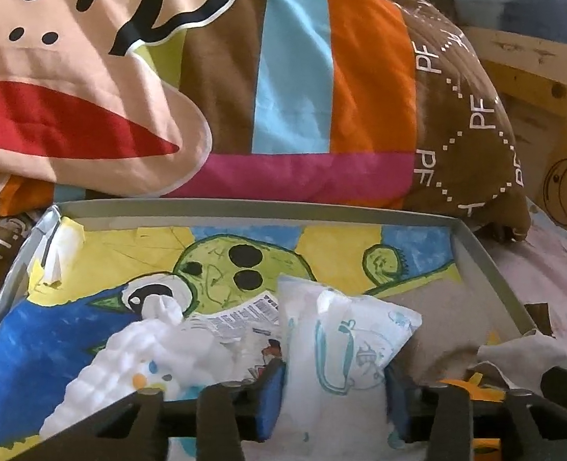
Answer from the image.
For this image, determine the depth of pixel (132, 195). Use millimetres.
287

Pixel (333, 360) vs pixel (145, 40): is the first one farther from the camera?
Nope.

Check whether the distance from the camera to pixel (178, 253) exceeds 700 millimeters.
Nope.

Depth check: which is nearer the camera, pixel (511, 6) or pixel (294, 91)?
pixel (294, 91)

How far into the scene is pixel (207, 267), counting from the camera? Use millimetres.
278

